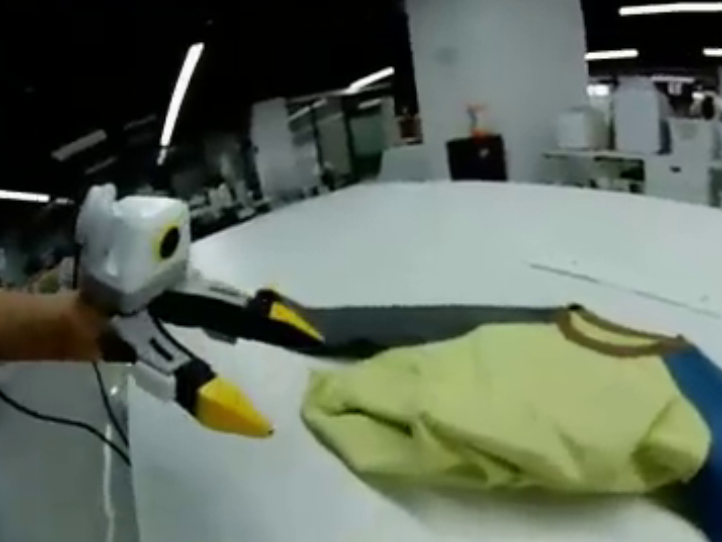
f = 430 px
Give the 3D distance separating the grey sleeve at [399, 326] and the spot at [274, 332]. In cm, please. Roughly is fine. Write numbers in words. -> Twenty centimetres
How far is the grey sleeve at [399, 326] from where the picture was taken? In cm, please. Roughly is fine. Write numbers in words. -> Forty-eight centimetres
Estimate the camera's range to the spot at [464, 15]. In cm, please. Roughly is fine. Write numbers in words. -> Two hundred ninety centimetres
